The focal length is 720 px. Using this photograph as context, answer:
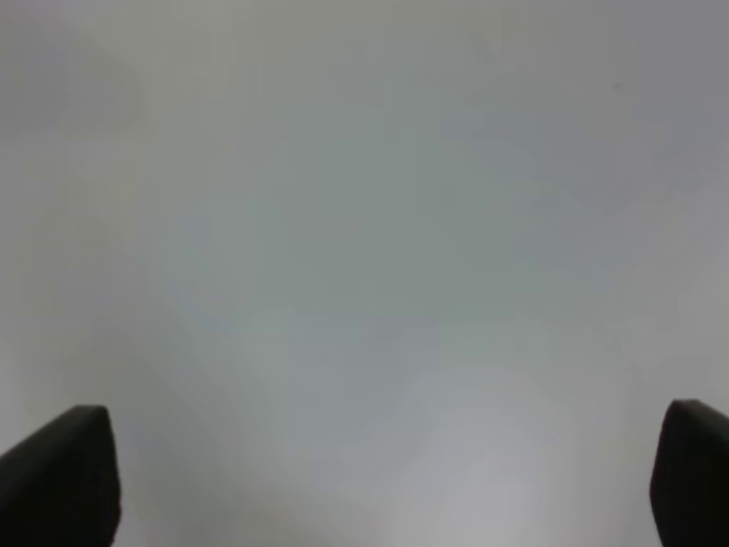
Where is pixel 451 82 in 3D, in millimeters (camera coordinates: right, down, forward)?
(28, -61, 230)

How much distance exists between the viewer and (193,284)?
251mm

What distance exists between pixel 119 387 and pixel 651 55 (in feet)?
0.696

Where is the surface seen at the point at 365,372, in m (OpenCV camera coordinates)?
(0.000, 0.036, 0.263)

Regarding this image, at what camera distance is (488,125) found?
0.234 m

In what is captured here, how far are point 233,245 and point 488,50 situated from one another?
105 millimetres

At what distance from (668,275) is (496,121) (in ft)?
0.271

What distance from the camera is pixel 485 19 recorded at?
0.224 meters

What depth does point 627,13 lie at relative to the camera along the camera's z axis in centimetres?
22.4

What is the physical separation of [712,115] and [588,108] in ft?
0.130

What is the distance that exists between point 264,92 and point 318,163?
0.092 feet

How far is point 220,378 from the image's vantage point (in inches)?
10.35

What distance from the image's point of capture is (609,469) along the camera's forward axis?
0.279 m

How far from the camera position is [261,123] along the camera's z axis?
0.233 meters

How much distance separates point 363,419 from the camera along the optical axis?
0.269 metres

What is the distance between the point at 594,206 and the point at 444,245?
0.052m

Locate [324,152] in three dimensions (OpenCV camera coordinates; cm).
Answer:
(-1.3, -4.0, 23.7)

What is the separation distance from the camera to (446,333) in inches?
10.18
